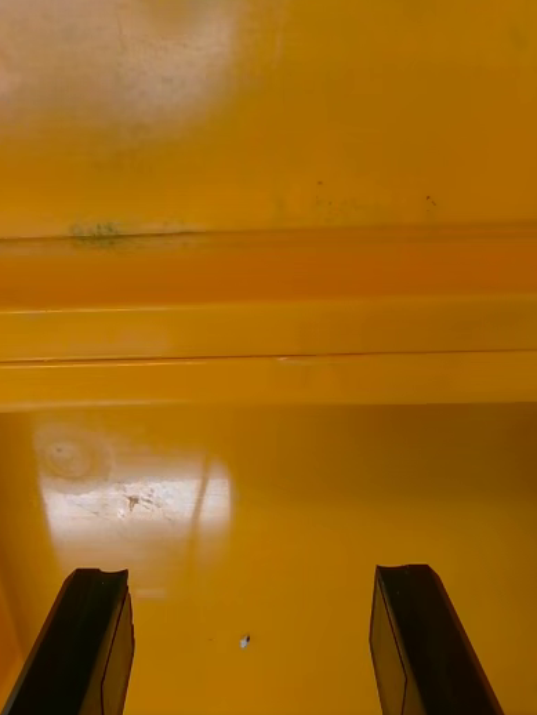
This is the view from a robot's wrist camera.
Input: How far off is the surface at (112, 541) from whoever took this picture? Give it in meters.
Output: 0.252 m.
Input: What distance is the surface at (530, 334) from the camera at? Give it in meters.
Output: Its depth is about 0.138 m.
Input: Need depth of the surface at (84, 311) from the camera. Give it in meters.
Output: Roughly 0.137 m.
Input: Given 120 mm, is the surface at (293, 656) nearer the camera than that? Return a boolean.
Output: false
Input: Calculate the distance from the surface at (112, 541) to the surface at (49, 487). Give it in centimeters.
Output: Roughly 3.9 cm.
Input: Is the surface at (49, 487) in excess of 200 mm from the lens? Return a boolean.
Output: true
